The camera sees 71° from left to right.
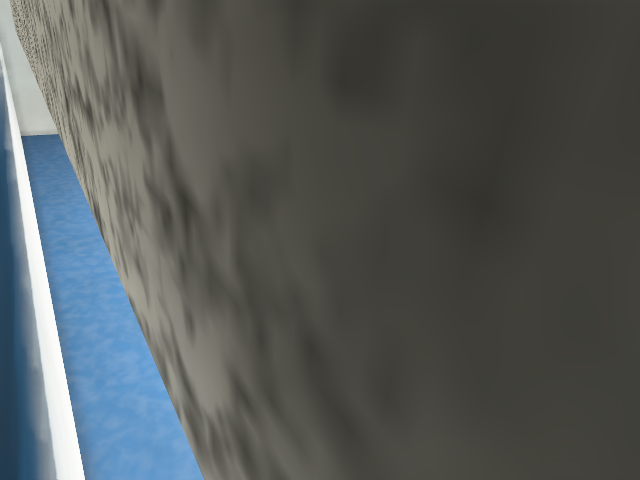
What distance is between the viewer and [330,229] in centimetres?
9.8

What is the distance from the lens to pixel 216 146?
148mm

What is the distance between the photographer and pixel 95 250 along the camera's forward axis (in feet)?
6.869

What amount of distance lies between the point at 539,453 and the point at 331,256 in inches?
2.11

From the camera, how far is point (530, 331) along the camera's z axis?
60 mm

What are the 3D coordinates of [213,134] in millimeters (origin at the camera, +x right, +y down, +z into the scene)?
(-35, -35, 148)

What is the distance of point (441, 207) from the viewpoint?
0.070 meters

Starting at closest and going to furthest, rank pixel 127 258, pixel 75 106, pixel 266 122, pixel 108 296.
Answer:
pixel 266 122, pixel 127 258, pixel 75 106, pixel 108 296

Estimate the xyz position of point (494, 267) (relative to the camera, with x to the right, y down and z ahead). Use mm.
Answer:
(25, 4, 63)

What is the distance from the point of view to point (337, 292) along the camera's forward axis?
100 millimetres

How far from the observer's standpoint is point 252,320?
149mm

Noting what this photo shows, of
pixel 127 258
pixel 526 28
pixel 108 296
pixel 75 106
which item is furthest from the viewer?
pixel 108 296

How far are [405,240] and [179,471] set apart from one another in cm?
130.9

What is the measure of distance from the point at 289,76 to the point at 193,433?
235mm

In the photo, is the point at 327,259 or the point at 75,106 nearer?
the point at 327,259

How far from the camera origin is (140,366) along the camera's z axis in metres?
1.482

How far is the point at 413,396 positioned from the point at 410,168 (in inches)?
1.68

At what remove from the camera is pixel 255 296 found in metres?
0.143

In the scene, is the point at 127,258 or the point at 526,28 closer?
the point at 526,28

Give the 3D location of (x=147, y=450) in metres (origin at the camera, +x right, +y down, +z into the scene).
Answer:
(-0.470, 0.573, 1.216)

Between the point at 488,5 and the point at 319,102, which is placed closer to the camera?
the point at 488,5

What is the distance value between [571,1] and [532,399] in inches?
1.97

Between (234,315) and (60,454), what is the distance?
16.42 inches
